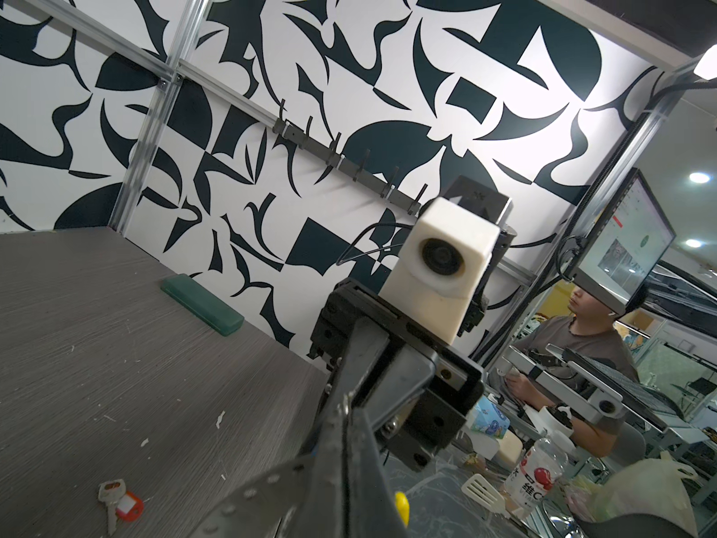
Looking from the camera, how much further away is the spot at pixel <127, 127> than the spot at pixel <45, 41>? Answer: Close to 22.0 centimeters.
Looking from the camera, how much further away is the spot at pixel <559, 476> than the spot at pixel <51, 470>? Answer: Close to 35.8 centimeters.
Looking from the camera, how much further away is the spot at pixel <538, 453> than the spot at pixel <4, 104>? Answer: Close to 21.9 centimeters.
What's the length of the vector from the spot at pixel <127, 127> to the spot at pixel <51, 470>? Answer: roughly 70.6 centimeters
How far is the spot at pixel <397, 85> from where the picture was taken? Answer: Estimated at 70.1 centimeters.
how far away is the spot at pixel <45, 41> from the spot at pixel <397, 85> Answer: Looks like 68.3 centimeters.
